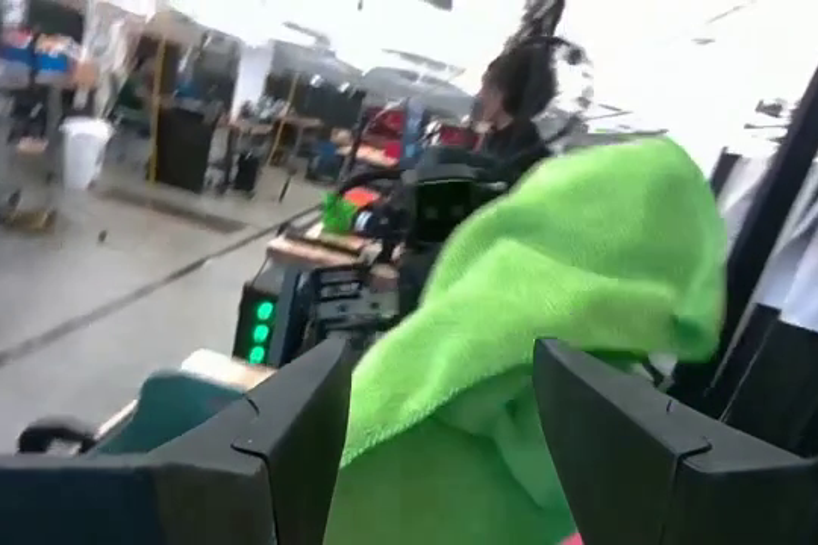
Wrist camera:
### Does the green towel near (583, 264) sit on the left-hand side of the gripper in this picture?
No

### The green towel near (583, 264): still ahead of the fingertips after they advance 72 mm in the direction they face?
Yes

